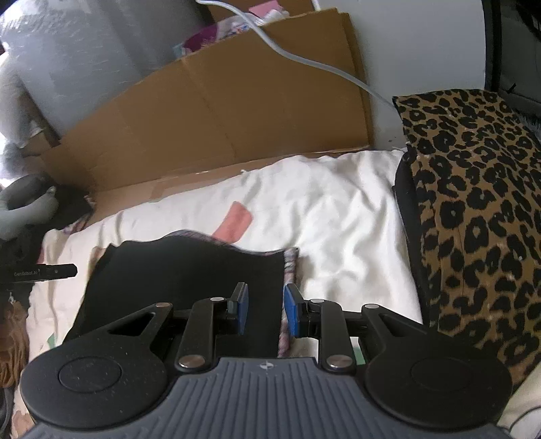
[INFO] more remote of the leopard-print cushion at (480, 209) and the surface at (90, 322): The surface at (90, 322)
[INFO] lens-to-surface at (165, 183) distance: 20.1 inches
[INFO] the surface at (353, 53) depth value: 9.1 inches
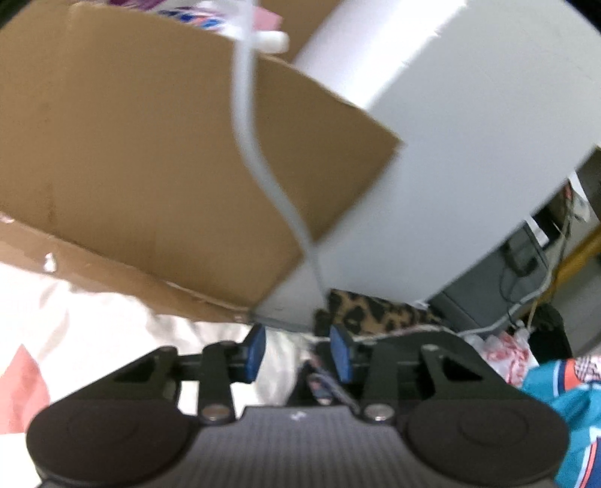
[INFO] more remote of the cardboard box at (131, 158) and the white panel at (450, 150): The white panel
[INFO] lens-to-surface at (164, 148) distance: 5.7 inches
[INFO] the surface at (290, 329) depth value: 10.8 inches
